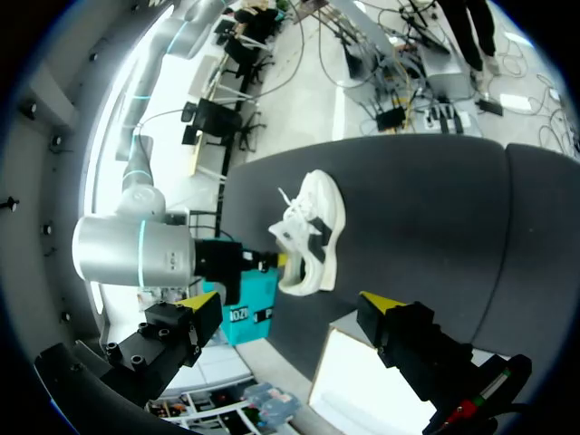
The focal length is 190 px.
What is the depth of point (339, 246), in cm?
42.6
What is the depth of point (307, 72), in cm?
171.8
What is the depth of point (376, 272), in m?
0.35
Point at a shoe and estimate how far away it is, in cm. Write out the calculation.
Pixel: (313, 222)
Endpoints: (295, 295), (316, 171)
Apparent span = sqrt((316 - 295)^2 + (295 - 171)^2) = 126 px
Real span: about 27.9 cm
Depth = focal length * real span / apparent span = 190 * 27.9 / 126 = 42.1 cm
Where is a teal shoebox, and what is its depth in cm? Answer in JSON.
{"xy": [246, 322], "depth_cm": 56.8}
